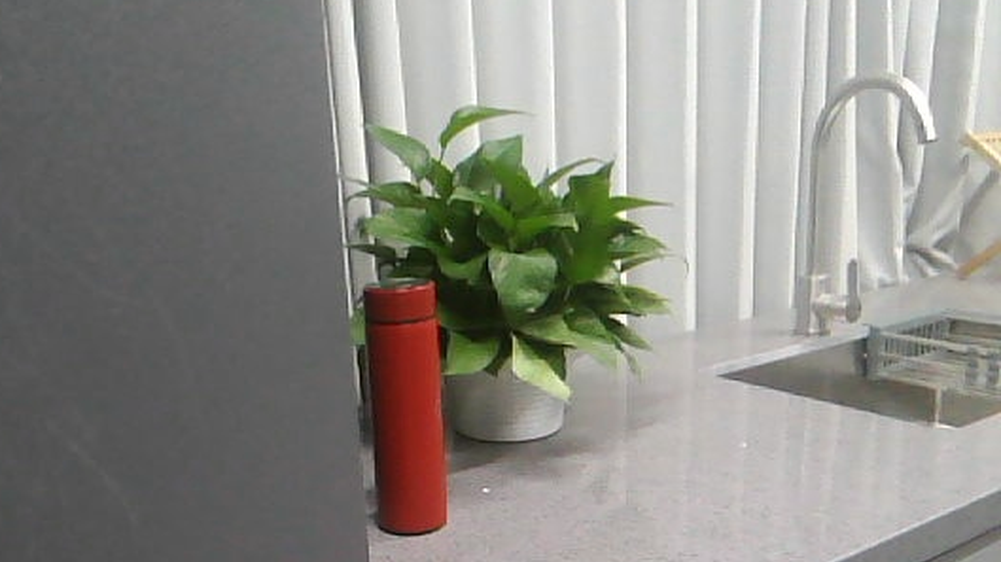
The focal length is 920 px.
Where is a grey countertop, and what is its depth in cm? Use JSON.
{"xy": [701, 513], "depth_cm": 82.8}
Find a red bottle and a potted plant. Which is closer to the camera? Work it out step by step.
Red bottle: at (405, 409), depth ≈ 79.3 cm
Potted plant: at (500, 305), depth ≈ 89.9 cm
Depths: 79.3 < 89.9
Answer: red bottle
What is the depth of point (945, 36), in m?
1.640
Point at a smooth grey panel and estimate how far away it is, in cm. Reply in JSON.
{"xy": [55, 362], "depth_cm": 26.8}
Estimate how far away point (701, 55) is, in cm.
137.3
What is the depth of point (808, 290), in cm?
144.4
